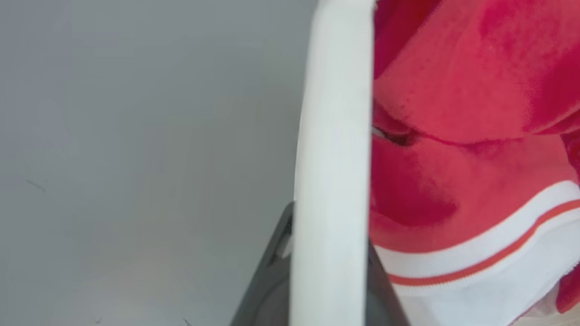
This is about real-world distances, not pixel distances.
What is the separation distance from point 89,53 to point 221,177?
0.17 metres

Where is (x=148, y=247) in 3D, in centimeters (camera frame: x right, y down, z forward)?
(-13.0, 7.8, 33.5)

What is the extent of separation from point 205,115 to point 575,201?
307 millimetres

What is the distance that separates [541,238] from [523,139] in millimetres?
35

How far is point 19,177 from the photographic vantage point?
320 mm

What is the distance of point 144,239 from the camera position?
33.5 centimetres

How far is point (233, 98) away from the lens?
0.37 m

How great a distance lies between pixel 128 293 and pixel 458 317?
303mm

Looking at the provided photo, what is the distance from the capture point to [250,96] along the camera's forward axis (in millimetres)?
368

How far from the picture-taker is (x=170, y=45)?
364 mm

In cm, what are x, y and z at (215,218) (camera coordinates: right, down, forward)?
(-7.1, 5.3, 35.0)

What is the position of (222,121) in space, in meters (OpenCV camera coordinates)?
(-0.066, -0.041, 0.365)

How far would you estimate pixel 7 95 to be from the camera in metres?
0.33

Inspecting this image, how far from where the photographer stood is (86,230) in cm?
32.5

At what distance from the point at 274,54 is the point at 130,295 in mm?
270

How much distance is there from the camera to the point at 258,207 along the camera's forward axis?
1.086 feet

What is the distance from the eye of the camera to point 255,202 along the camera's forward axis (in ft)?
1.10

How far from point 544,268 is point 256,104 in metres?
0.29
